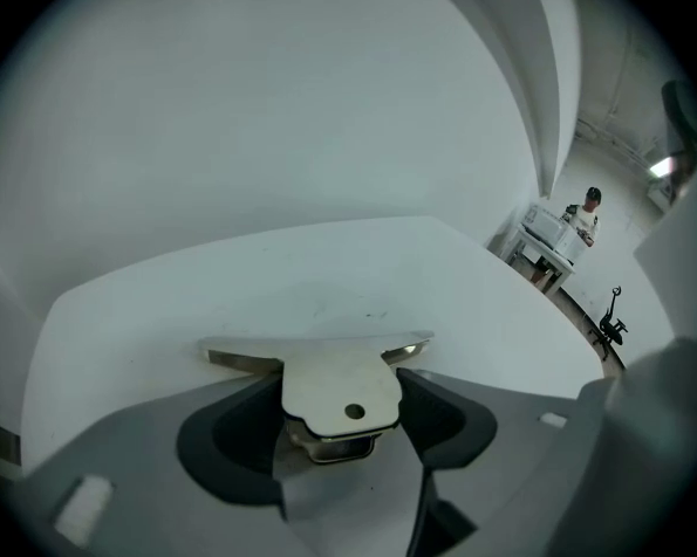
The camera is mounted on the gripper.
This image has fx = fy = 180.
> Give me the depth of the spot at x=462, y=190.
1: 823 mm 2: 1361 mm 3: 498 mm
3
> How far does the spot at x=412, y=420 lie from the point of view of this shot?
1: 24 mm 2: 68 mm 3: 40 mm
2
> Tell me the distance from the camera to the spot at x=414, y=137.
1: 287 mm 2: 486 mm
1
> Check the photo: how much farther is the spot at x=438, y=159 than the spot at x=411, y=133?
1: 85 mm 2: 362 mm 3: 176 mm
1
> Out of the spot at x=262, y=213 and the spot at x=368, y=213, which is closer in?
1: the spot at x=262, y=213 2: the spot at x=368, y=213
1
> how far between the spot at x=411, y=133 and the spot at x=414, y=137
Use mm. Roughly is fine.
11 mm
